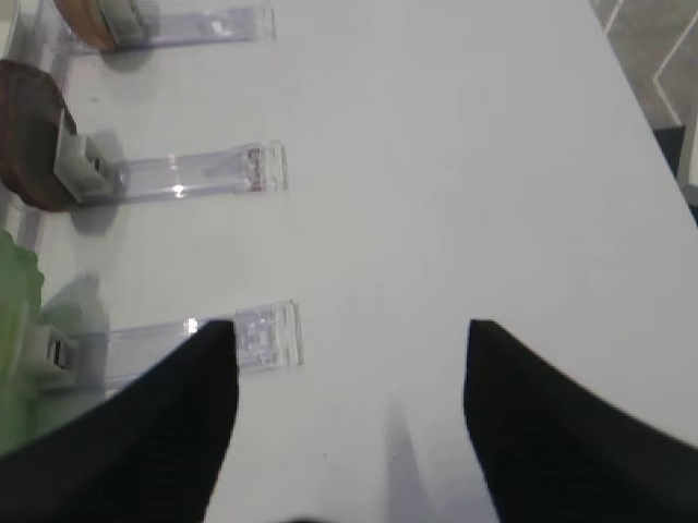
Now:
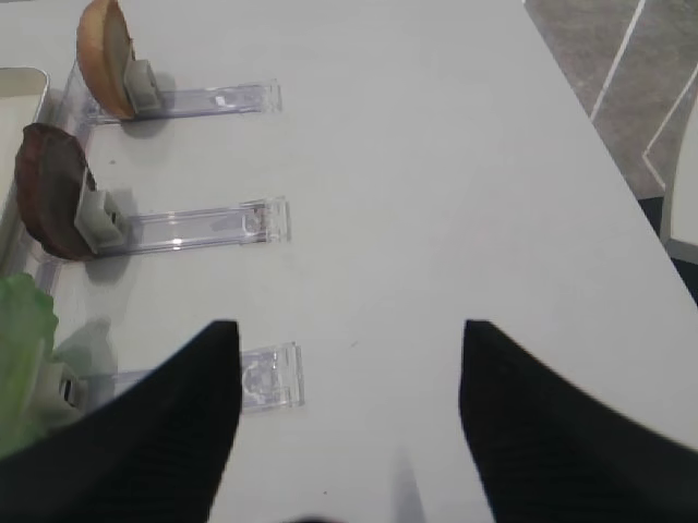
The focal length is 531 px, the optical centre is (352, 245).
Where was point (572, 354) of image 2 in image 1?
[581, 313]
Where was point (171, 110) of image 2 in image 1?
[155, 39]
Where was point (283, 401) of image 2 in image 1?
[281, 361]
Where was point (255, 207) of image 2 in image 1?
[249, 152]
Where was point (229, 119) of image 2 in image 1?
[218, 48]
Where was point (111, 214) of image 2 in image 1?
[94, 160]
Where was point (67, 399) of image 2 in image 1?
[56, 361]
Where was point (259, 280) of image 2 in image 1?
[255, 233]
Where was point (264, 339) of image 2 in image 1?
[261, 297]
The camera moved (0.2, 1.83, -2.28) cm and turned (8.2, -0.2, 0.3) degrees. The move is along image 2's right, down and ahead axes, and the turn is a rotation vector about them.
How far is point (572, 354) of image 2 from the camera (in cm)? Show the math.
Same point in image 1: (581, 313)
Lens distortion: small
Corrected for the turn = (581, 313) rotated by (-8.2, 0.2, -0.3) degrees = (590, 391)
Shift in y = 391 - 354 = 37 px
Pixels from centre = 391 - 245 = 146 px
Depth = (focal length * move down - pixels from centre * move ahead) / shift = (531 * 1.83 - 146 * (-2.28)) / 37 = (971.73 - (-332.88)) / 37 = 1304.61 / 37 = 35.3 cm
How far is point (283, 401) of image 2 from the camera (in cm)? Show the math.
Same point in image 1: (281, 361)
Lens distortion: small
Corrected for the turn = (281, 361) rotated by (-8.2, 0.2, -0.3) degrees = (281, 444)
Shift in y = 444 - 401 = 43 px
Pixels from centre = 444 - 245 = 199 px
Depth = (focal length * move down - pixels from centre * move ahead) / shift = (531 * 1.83 - 199 * (-2.28)) / 43 = (971.73 - (-453.72)) / 43 = 1425.45 / 43 = 33.1 cm
